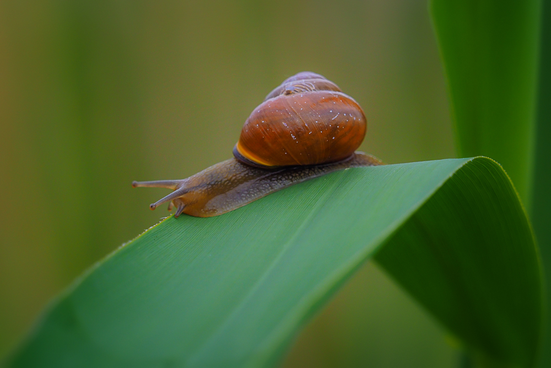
1. What's the end-to-end length of the brown snail shell @ (302, 125) (cm)? Reply in plain English.
2 centimetres.
